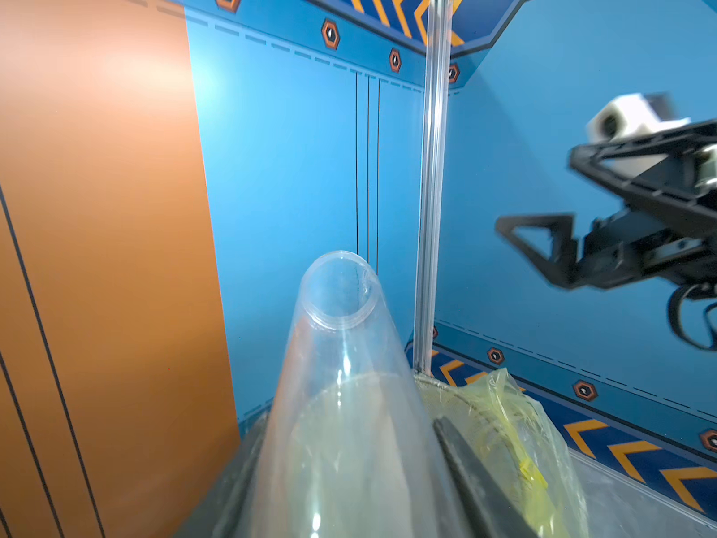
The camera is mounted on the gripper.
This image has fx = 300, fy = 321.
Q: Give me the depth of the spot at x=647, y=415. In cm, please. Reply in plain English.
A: Along the camera's viewing axis, the spot at x=647, y=415 is 62.7 cm out.
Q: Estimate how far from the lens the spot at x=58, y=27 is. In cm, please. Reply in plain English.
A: Looking through the camera, the spot at x=58, y=27 is about 30.3 cm away.
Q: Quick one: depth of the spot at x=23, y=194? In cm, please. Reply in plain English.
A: The distance between the lens and the spot at x=23, y=194 is 30.7 cm.
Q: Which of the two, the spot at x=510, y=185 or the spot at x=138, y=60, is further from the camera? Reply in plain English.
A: For the spot at x=510, y=185 versus the spot at x=138, y=60, the deeper object is the spot at x=510, y=185.
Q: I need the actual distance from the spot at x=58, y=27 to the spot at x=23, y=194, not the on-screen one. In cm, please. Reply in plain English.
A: Between the spot at x=58, y=27 and the spot at x=23, y=194, the distance is 16.7 cm.
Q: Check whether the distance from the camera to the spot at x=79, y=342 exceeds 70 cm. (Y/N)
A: N
